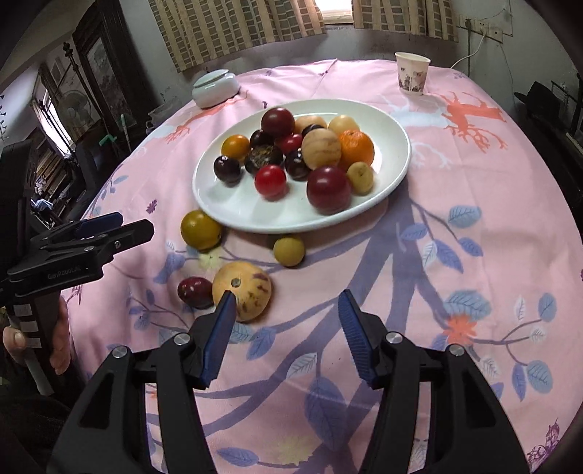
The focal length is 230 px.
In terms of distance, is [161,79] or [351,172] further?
[161,79]

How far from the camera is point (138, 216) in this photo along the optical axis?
0.960ft

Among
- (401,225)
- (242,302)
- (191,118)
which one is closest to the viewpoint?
(242,302)

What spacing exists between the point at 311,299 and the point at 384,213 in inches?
3.97

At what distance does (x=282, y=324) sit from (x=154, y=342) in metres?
0.129

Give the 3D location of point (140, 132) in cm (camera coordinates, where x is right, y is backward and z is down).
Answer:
(-114.4, -128.6, -80.2)

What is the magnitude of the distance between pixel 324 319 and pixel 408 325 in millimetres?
63

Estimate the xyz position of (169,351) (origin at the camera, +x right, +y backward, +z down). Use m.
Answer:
(-0.045, -0.066, 0.042)

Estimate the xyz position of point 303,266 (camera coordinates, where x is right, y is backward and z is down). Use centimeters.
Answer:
(1.0, -18.6, 2.4)

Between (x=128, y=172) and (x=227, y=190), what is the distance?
1.140 feet

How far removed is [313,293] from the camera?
170 mm

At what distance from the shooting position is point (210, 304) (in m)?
0.176

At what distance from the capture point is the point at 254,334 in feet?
0.521

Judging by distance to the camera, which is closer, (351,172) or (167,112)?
(351,172)

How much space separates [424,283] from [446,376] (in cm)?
10.7

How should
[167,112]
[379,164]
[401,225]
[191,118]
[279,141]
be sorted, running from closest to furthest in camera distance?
[401,225] → [379,164] → [279,141] → [191,118] → [167,112]

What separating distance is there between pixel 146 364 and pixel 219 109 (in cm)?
56.4

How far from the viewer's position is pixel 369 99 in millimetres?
344

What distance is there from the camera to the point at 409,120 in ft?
0.908

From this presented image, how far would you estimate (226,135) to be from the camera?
299mm

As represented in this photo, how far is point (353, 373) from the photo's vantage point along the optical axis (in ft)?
0.419

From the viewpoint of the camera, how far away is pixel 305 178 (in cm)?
23.8

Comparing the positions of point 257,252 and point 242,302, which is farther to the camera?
point 257,252
